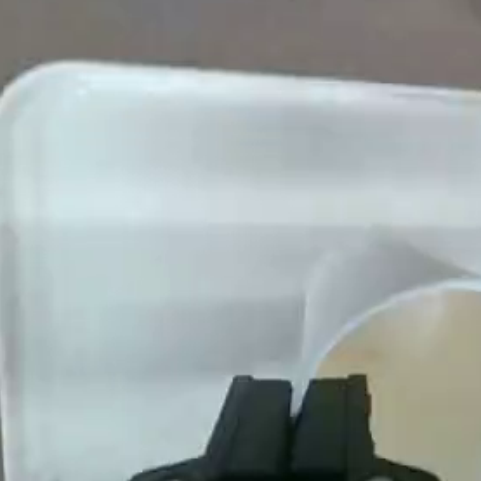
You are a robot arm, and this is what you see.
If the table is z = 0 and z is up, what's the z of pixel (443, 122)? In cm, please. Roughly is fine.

Relative to the table, the height of pixel (443, 122) is 0cm.

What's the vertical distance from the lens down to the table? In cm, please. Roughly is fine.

The camera is 25cm above the table.

